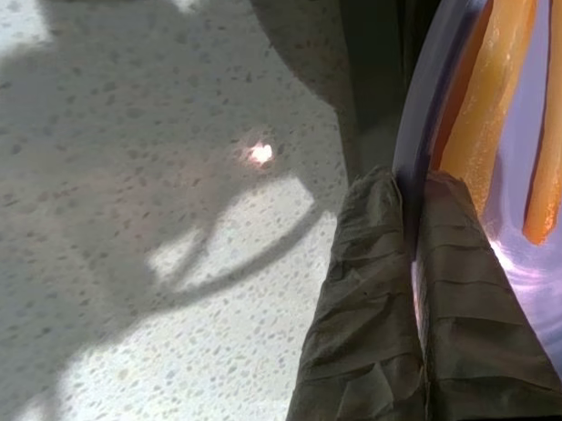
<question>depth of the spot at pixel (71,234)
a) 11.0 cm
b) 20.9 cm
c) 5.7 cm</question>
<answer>b</answer>
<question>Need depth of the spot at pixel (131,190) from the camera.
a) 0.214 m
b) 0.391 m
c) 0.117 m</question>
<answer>a</answer>
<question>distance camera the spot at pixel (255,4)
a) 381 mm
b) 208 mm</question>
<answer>b</answer>
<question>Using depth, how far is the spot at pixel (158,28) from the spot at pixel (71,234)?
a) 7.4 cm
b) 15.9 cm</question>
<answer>a</answer>
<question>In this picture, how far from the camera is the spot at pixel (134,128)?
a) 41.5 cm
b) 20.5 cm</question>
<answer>b</answer>
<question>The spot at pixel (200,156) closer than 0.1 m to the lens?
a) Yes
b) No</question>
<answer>b</answer>
